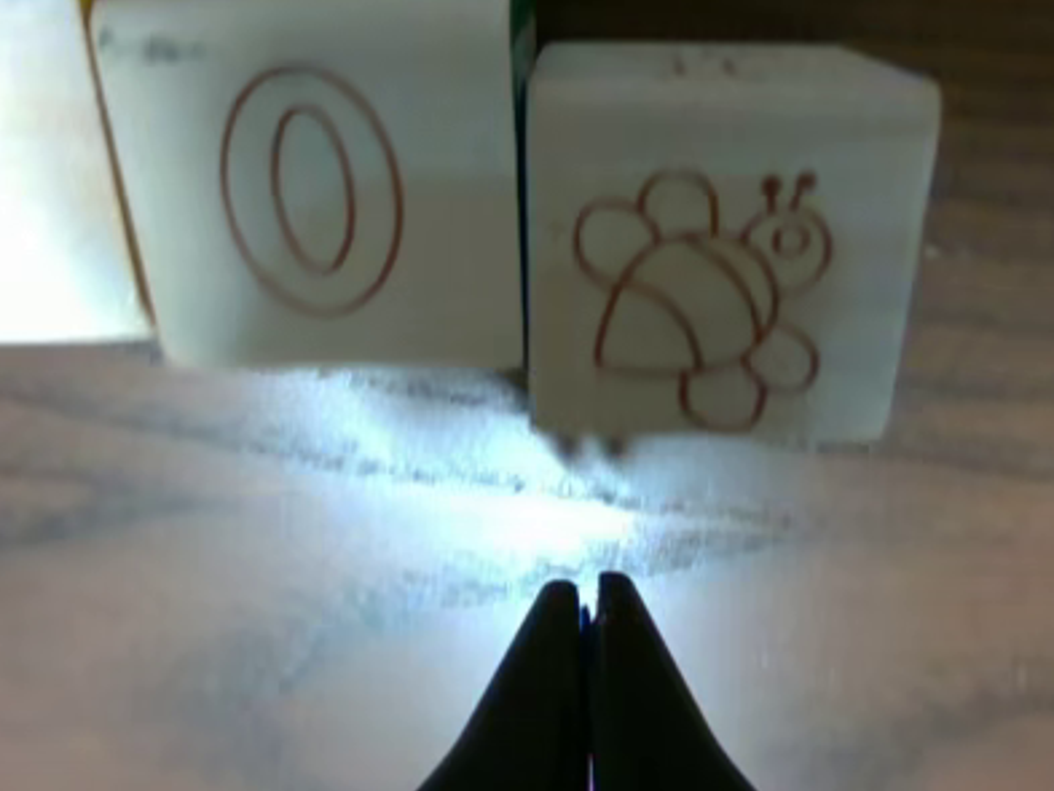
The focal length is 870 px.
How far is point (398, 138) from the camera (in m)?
0.063
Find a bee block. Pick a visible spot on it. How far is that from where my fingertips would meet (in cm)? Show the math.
Where the fingertips would meet: at (569, 651), depth: about 9.5 cm
Bee block: at (725, 159), depth: about 6.4 cm
Ahead = object depth - fingertip depth = 6.4 - 9.5 = -3.1 cm
Right of the fingertips: about 1.2 cm
Down from the fingertips: about -4.7 cm
Straight-line distance = sqrt(ahead^2 + right^2 + down^2) = sqrt((-3.1)^2 + 1.2^2 + (-4.7)^2) = 5.8 cm
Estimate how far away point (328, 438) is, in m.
0.109
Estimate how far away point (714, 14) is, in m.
0.088
